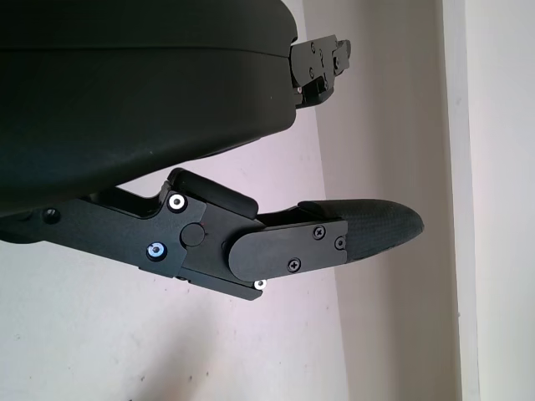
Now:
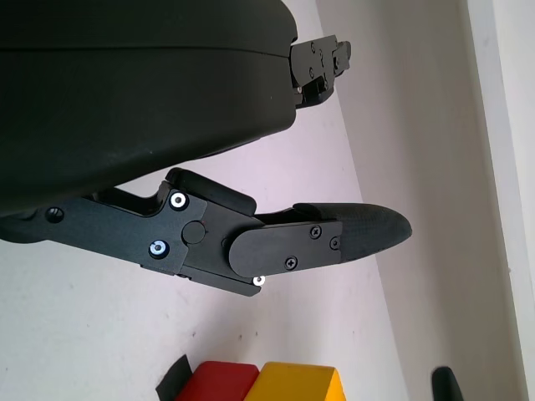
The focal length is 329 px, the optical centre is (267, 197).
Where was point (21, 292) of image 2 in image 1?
out of view
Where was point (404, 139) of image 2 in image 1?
[374, 182]
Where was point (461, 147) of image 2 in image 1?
[426, 197]
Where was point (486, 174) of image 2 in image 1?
[446, 225]
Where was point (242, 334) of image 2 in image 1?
[193, 375]
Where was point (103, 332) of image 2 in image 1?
[45, 383]
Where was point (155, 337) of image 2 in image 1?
[100, 384]
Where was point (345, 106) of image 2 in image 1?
[322, 144]
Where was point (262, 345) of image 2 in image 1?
[211, 385]
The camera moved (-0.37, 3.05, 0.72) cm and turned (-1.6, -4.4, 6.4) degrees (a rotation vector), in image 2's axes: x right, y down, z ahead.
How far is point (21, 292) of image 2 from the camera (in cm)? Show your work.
Same point in image 1: out of view, so can't triangulate
Depth by eye ≈ 13.8 cm
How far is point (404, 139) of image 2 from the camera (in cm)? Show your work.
Same point in image 1: (374, 182)
Lens distortion: small
Without the rotation = (374, 182) rotated by (1.6, 4.4, -6.4) degrees = (400, 159)
Parallax in y = 159 − 139 = 20 px
Pixels from centre = 159 − 197 = -38 px
Depth = (focal length × move down − pixels from centre × move ahead) ÷ parallax = (329 × 3.05 − (-38) × 0.72) ÷ 20 = (1003.45 − (-27.36)) ÷ 20 = 1030.81 ÷ 20 = 51.5 cm
